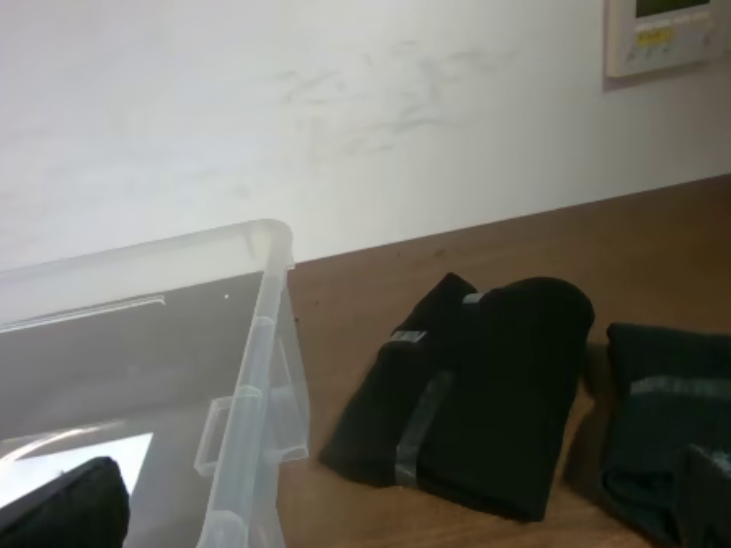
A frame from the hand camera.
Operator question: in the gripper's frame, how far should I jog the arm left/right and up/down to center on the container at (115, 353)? left: 193 mm; down: 130 mm
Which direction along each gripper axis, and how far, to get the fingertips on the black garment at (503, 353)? right: 78 mm; down: 103 mm; forward: 218 mm
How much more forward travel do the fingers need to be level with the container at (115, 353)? roughly 259 mm
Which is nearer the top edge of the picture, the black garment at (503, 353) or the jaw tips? the black garment at (503, 353)
